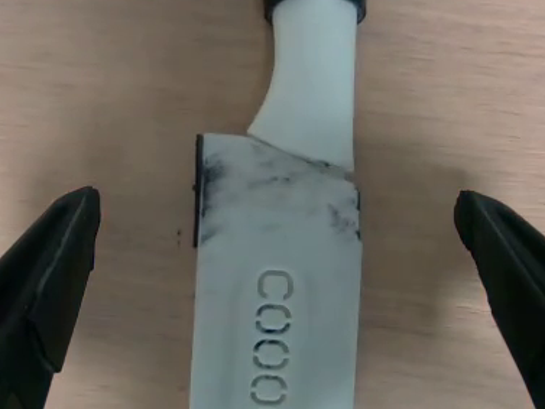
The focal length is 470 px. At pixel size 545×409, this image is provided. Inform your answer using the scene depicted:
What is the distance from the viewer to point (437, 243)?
5.67 inches

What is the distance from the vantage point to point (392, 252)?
5.60 inches

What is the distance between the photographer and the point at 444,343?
0.139 metres

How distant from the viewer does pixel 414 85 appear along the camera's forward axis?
0.152 metres

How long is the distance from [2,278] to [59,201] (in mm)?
25

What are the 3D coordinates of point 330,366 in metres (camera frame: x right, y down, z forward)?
(0.015, 0.043, 0.124)

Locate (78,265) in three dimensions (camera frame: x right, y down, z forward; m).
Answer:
(-0.044, 0.014, 0.103)

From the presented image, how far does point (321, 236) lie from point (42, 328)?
2.80 inches

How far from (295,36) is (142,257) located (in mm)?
77

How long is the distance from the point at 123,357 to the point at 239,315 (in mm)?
37

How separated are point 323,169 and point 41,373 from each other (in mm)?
83

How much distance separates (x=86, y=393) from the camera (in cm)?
12.7

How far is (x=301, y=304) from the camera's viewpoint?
0.123 meters

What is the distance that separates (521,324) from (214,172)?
0.261 ft

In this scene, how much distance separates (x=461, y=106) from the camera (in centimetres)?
15.2

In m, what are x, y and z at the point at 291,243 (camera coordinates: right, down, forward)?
(0.005, 0.010, 0.125)

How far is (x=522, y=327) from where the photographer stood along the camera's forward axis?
9.7 cm

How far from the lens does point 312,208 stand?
0.127 meters
